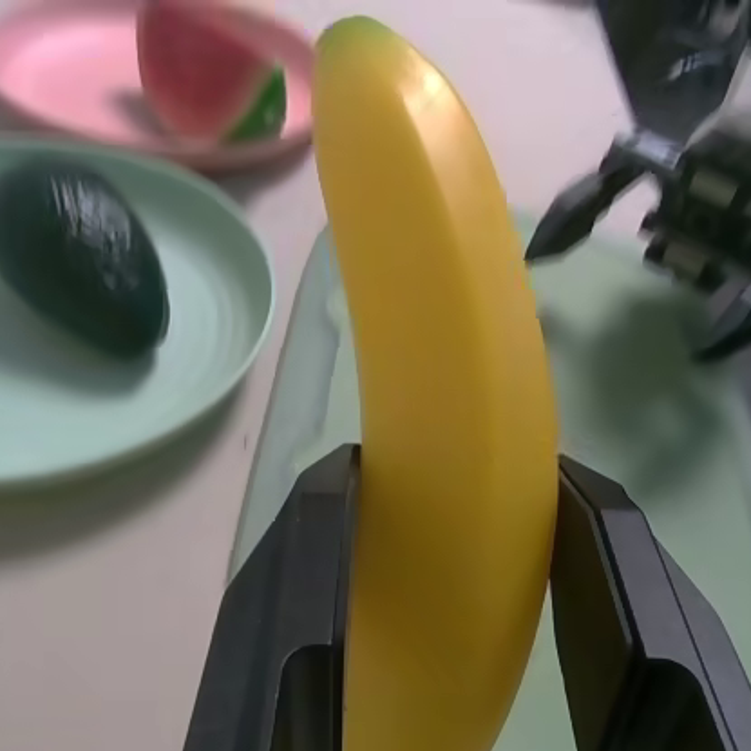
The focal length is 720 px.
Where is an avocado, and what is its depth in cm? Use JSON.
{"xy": [62, 239], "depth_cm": 26.3}
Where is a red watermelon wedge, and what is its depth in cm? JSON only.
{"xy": [207, 82], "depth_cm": 36.3}
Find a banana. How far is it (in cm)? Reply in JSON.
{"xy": [456, 489], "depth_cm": 10.6}
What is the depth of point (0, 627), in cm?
21.0
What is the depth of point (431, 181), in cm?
10.2
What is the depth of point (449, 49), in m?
0.54
